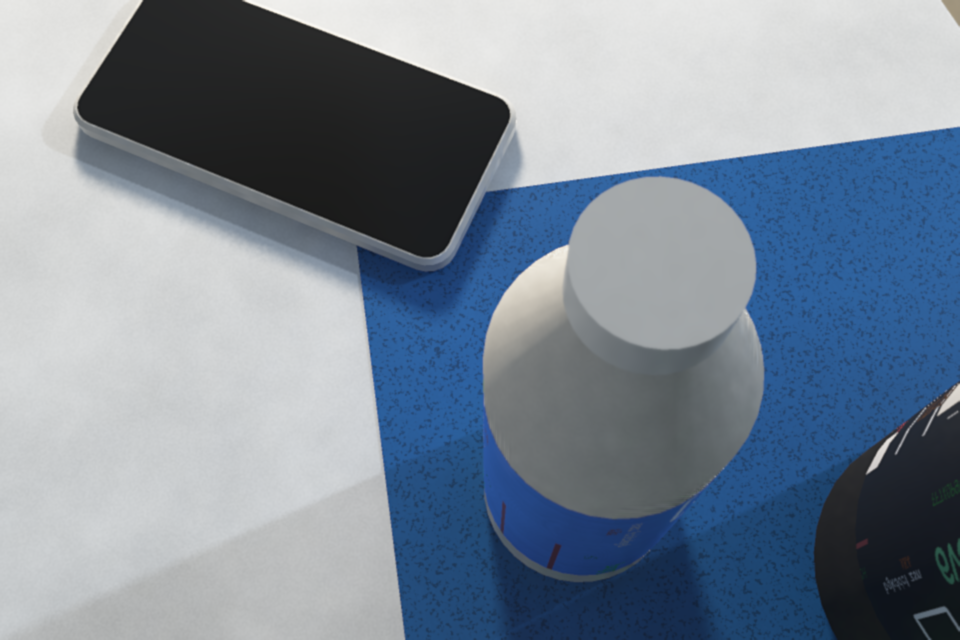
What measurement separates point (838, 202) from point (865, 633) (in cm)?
14.4

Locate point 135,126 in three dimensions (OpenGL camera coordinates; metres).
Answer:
(-0.116, 0.065, -0.373)

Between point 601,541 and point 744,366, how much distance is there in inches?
2.70

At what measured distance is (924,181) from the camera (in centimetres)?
37.4

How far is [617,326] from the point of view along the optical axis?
17.3 cm

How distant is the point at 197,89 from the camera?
37.8cm

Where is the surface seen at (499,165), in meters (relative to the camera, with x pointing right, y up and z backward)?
(0.007, 0.053, -0.377)

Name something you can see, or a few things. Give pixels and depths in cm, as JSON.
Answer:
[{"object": "phone", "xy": [301, 123], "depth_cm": 37.3}]

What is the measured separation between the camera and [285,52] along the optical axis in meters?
0.38

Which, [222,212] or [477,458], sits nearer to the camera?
[477,458]

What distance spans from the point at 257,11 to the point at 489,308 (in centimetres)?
13.6

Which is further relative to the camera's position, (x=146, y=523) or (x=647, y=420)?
(x=146, y=523)

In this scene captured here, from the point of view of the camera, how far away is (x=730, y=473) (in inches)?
13.36

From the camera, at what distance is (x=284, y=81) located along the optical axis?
379mm

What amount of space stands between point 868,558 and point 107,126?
0.896ft

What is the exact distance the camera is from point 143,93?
37.8 cm

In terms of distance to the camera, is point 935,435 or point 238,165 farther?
point 238,165

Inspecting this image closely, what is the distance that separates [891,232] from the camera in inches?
14.46
